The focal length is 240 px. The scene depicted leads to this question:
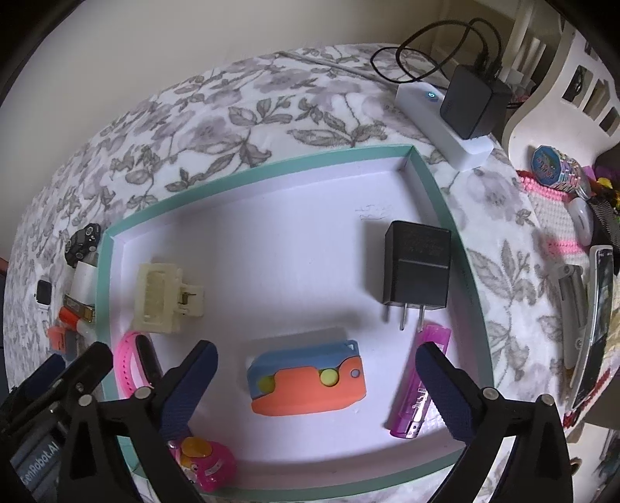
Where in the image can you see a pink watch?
(134, 364)

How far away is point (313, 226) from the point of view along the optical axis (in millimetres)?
174

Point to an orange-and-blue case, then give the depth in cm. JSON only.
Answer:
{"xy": [308, 381], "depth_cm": 12.6}

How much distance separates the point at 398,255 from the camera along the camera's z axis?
0.441ft

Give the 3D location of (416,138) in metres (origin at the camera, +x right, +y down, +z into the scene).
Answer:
(0.102, -0.134, 0.195)

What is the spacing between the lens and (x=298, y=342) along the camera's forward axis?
0.15m

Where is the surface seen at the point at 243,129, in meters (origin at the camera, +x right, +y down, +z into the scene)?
(-0.075, -0.151, 0.211)

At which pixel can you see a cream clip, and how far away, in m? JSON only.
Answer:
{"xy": [163, 298], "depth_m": 0.144}

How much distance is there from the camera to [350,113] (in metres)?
0.21

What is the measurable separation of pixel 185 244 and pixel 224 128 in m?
0.14

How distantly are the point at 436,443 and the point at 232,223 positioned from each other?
0.23 m

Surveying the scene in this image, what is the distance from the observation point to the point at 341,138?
7.82 inches

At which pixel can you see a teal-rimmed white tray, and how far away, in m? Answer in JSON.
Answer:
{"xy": [249, 175], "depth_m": 0.163}

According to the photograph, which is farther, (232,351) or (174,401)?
(232,351)

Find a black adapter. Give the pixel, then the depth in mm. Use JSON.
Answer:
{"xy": [475, 102], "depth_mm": 119}

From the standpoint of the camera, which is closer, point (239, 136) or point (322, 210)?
point (322, 210)

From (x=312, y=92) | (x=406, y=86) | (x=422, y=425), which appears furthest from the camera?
(x=312, y=92)

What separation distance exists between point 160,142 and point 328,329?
11.79 inches

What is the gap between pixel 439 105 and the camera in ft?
0.56

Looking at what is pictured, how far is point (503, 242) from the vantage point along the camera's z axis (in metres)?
0.16

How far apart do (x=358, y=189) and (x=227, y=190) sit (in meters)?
0.10

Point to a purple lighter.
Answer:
[421, 391]

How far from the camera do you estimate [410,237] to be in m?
0.14
